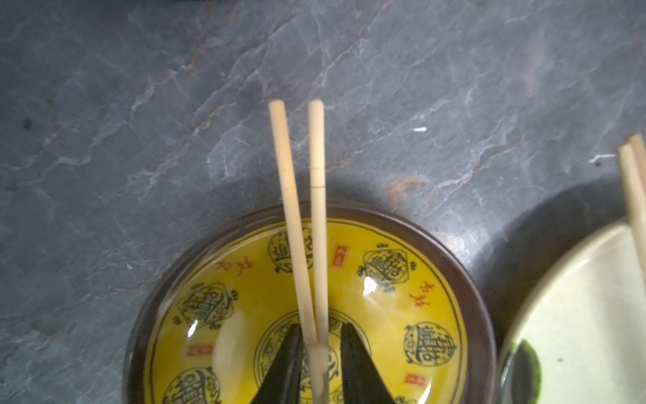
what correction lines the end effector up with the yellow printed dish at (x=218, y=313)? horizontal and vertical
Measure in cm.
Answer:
4.3 centimeters to the left and 0.6 centimeters up
